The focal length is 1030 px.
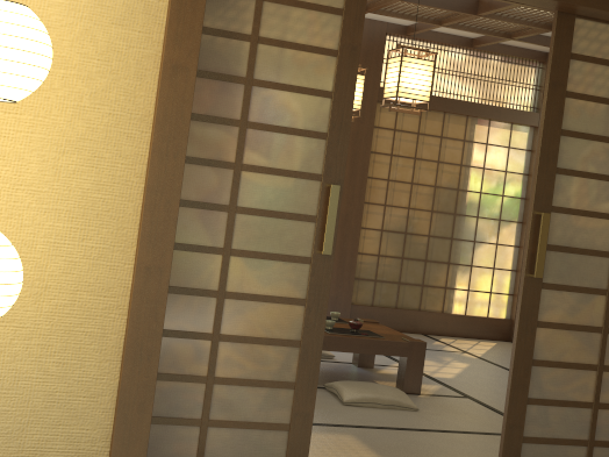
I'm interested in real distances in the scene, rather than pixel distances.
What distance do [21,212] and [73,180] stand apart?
0.75 ft

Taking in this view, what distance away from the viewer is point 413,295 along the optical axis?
10304 mm

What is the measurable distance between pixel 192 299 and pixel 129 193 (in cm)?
54

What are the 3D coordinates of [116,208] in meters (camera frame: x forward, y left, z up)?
(4.07, 0.74, 0.08)

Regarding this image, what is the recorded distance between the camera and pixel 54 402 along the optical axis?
4.05 metres

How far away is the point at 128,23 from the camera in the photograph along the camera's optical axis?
403 cm

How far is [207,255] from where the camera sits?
14.2 ft

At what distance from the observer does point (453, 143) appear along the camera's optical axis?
1032cm

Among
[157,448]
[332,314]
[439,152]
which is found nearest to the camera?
[157,448]

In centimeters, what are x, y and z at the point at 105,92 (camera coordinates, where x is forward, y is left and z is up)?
(402, 78, 53)

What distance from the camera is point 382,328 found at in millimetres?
7464

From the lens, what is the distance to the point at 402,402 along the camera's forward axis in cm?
634

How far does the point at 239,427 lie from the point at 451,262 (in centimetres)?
627

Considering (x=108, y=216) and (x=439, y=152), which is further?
(x=439, y=152)

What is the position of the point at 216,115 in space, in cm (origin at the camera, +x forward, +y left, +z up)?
(429, 37, 47)

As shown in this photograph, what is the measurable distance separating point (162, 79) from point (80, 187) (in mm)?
526

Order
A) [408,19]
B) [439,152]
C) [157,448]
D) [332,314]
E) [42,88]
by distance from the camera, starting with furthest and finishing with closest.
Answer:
[439,152] > [408,19] > [332,314] > [157,448] > [42,88]

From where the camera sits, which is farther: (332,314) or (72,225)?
(332,314)

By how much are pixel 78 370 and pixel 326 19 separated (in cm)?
178

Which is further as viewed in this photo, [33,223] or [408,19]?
[408,19]

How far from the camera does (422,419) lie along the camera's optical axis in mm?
6132

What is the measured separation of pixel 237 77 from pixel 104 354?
125 cm

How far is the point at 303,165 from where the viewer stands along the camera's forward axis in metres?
4.42
